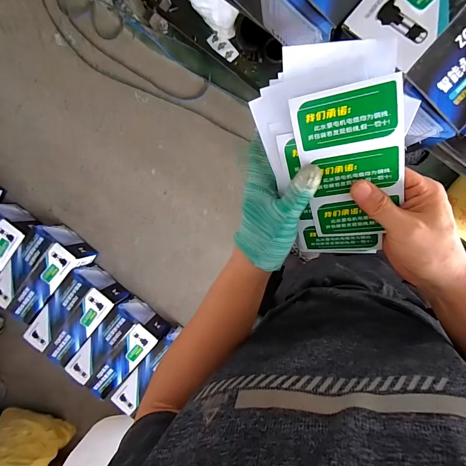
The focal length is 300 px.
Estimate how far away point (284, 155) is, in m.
0.30
